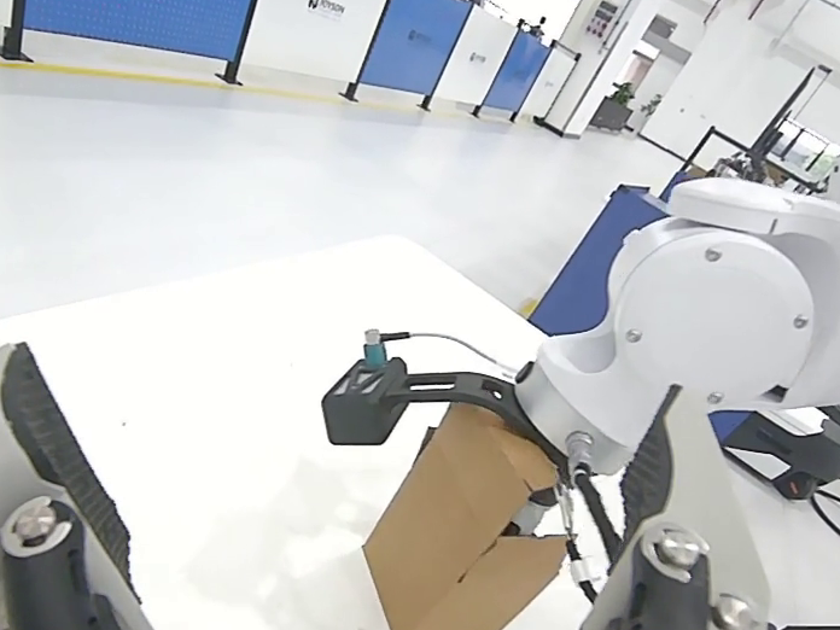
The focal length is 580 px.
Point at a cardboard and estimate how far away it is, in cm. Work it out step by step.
Pixel: (448, 578)
Opposite edges: (394, 497), (538, 591)
Apparent size = √((538 - 394)² + (591 - 497)²) = 172 px
Real size ≈ 10.6 cm
Distance = focal length × real size / apparent size = 580 × 10.6 / 172 = 35.7 cm
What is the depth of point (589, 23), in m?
5.31
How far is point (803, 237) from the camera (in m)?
0.24
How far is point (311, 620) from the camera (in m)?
0.36
